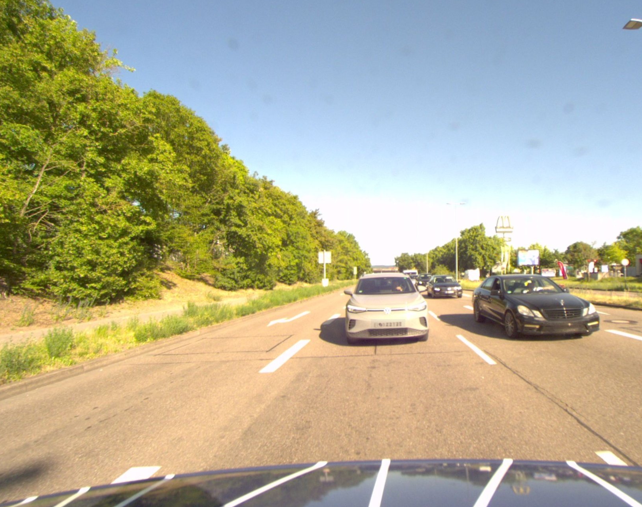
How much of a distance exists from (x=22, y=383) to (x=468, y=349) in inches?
308

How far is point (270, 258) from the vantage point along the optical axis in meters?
31.5

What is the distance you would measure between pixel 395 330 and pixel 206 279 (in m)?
20.2

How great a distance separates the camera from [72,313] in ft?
43.7

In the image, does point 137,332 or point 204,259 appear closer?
point 137,332

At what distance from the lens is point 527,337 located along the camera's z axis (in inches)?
317

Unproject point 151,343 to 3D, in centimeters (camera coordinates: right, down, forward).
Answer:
(-387, 218, 931)

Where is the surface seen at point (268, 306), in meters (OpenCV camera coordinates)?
(-2.24, 2.45, 17.12)

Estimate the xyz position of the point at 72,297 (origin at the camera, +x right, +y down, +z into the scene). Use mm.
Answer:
(-7900, 1505, 13483)

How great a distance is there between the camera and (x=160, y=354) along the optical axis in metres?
9.15

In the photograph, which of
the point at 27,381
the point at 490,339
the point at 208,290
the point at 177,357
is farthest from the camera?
the point at 208,290

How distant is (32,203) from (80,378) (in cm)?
890

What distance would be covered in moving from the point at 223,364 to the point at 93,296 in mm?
8947

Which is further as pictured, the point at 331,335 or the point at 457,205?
the point at 457,205

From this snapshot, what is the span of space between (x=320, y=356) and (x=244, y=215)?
1965 cm

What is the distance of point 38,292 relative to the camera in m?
12.9

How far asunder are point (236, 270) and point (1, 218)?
14.1m

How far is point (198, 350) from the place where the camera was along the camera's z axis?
9343 millimetres

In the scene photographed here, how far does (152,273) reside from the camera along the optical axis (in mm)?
18463

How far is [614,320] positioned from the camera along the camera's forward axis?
32.0 feet

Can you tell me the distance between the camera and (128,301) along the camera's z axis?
16.7 meters

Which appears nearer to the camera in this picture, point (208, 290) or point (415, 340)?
point (415, 340)

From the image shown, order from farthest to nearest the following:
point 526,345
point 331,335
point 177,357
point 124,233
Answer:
point 124,233
point 331,335
point 177,357
point 526,345
